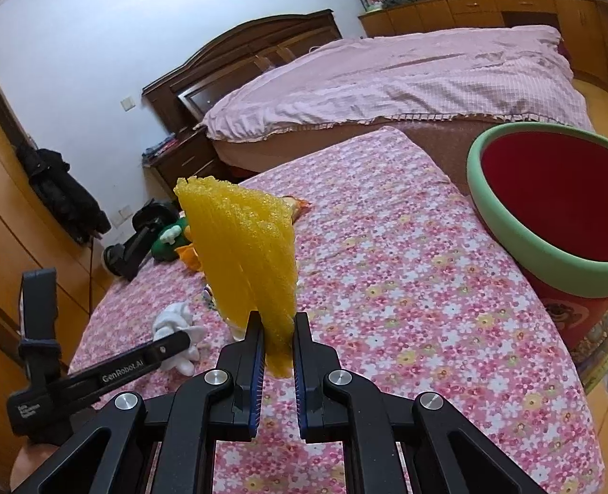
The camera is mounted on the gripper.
<question>What's the spatial distance between the point at (308,98) and the yellow foam sheet at (244,252)?</question>
<answer>1230 millimetres</answer>
<question>Tell me how far into the scene the yellow foam sheet at (244,252) sits, measured from the camera.</question>
<answer>98 millimetres</answer>
<question>Tell me the distance from the viewpoint to the point at (369,196).</question>
<answer>334 millimetres</answer>
